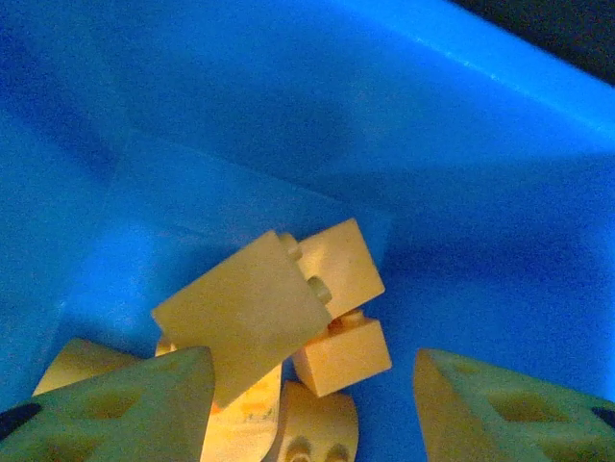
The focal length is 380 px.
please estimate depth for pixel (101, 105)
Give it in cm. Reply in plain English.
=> Looking through the camera, pixel (101, 105) is about 11.9 centimeters away.
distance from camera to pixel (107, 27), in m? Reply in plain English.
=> The camera sees pixel (107, 27) at a depth of 0.092 meters.
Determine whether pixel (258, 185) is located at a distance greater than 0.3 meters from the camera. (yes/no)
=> No
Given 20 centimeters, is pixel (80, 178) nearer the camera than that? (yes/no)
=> Yes
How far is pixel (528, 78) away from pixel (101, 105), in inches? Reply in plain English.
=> The actual distance between pixel (528, 78) and pixel (101, 105) is close to 4.7 inches.
